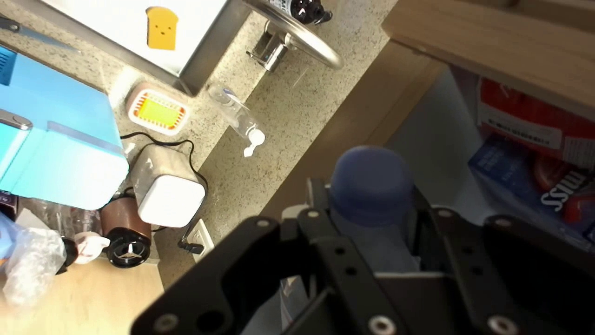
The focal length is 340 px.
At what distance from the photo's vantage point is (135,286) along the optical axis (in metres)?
0.85

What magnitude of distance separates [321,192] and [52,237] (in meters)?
0.67

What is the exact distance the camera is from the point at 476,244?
10.2 centimetres

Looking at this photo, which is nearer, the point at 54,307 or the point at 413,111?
the point at 413,111

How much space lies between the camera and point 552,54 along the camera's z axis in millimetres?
193

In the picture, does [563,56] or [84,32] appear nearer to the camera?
[563,56]

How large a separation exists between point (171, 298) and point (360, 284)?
0.155 ft

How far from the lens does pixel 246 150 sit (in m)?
0.73

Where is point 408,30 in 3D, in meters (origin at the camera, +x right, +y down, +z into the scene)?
(0.086, -0.109, 0.270)

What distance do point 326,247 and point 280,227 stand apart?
31mm

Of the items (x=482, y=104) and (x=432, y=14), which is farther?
(x=482, y=104)

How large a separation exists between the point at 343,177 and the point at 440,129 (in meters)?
0.18

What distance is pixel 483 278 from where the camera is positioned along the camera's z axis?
8.7 centimetres

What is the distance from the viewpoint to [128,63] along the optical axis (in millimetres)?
757

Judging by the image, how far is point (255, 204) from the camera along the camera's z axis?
781 millimetres

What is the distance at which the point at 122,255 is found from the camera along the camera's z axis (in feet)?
2.66

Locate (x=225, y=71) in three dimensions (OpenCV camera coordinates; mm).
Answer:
(-187, -245, 861)

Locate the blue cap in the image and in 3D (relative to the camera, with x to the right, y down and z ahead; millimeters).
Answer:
[372, 169], at (33, 1, 154)
